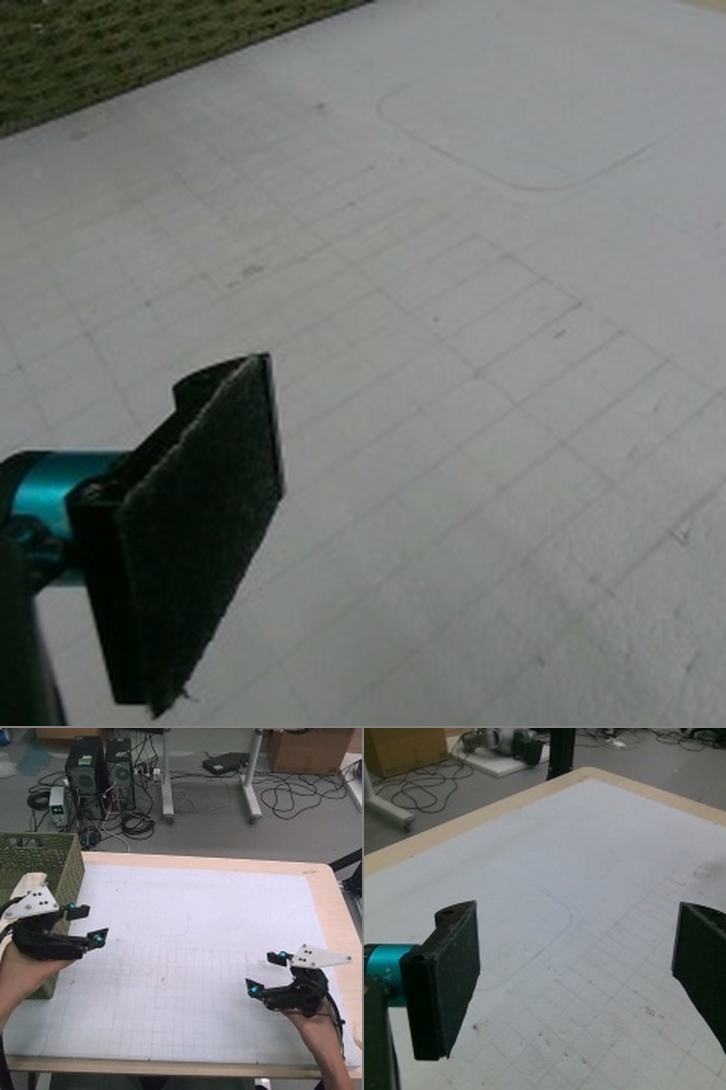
Q1. I'm trying to figure out if the surface at (295, 319) or the basket at (85, 47) is closer to the camera. Which?
A1. the surface at (295, 319)

Q2. Given the surface at (82, 71) and the surface at (174, 567), return the one farther from the camera.
A2. the surface at (82, 71)

Q3. How far from the camera would you say the surface at (385, 501) is?
A3. 18.5 centimetres

